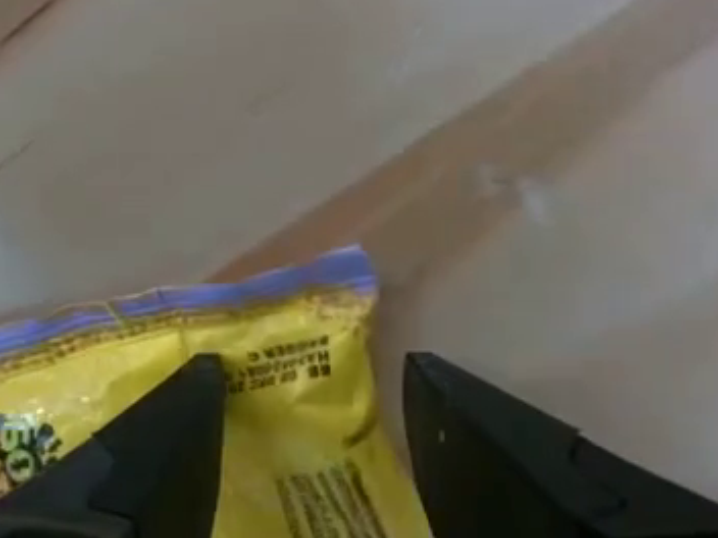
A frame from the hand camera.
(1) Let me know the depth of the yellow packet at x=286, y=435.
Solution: 4.3 in
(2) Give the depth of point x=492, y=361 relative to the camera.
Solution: 4.8 in
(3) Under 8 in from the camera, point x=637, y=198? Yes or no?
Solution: yes
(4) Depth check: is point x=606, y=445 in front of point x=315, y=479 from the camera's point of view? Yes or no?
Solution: no
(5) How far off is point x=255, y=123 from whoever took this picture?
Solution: 3.9 in
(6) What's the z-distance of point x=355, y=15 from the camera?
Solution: 3.7 in
